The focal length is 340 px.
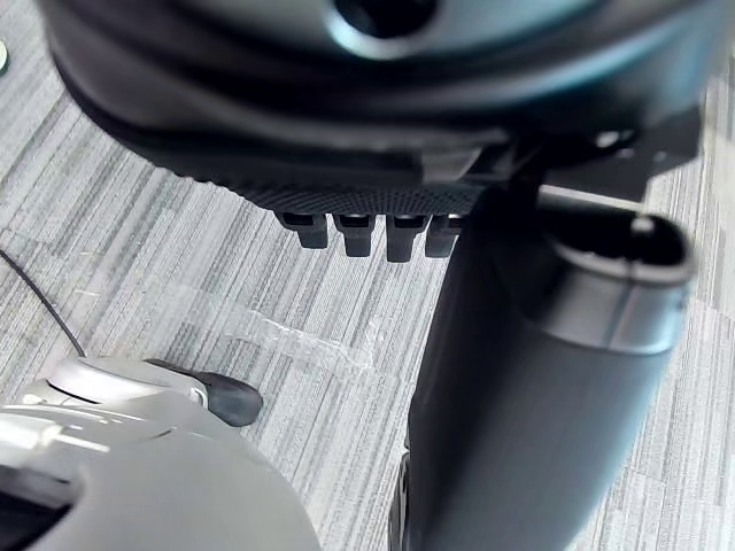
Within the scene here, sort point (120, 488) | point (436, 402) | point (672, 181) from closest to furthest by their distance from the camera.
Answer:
point (436, 402), point (120, 488), point (672, 181)

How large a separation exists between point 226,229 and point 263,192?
0.591 metres

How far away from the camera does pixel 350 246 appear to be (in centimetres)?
15.5

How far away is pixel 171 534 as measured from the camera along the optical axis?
0.163m

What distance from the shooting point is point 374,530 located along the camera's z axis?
1.973 feet

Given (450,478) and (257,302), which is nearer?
(450,478)

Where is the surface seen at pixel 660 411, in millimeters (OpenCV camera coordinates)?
(674, 286, 828)

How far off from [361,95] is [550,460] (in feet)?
0.184

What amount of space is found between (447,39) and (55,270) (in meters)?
0.687

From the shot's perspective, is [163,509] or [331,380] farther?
[331,380]

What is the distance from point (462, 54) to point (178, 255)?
63.0 cm

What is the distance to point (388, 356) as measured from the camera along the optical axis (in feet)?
2.159

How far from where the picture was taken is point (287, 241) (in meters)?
0.627

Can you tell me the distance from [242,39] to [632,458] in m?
1.030

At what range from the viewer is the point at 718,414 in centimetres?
88.7

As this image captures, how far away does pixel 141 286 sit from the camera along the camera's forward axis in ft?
1.782

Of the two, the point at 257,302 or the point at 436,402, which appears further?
the point at 257,302

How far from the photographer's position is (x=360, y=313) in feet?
2.144

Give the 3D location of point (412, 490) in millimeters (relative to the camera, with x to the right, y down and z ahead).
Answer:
(6, 41, 72)

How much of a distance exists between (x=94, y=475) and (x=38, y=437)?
0.175ft

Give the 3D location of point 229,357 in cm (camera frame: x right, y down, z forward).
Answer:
(-25.3, 10.6, 56.8)

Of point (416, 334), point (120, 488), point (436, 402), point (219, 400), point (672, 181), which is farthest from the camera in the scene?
point (672, 181)

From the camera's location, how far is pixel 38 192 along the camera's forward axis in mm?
519
